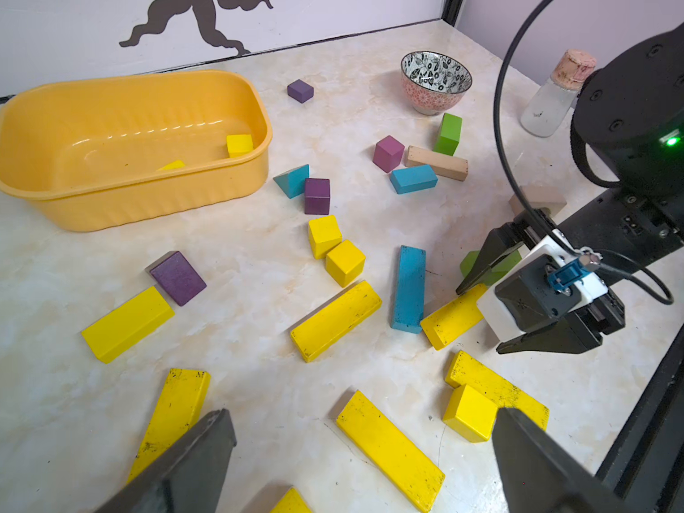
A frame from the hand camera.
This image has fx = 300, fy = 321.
When swapping the yellow cube at (344, 264) and the short yellow block at (457, 316), which object travels toward the left of the frame: the yellow cube at (344, 264) or the short yellow block at (457, 316)? the short yellow block
Does moving the short yellow block at (457, 316) a short way to the right in the image take it farther from the yellow cube at (344, 264)? yes
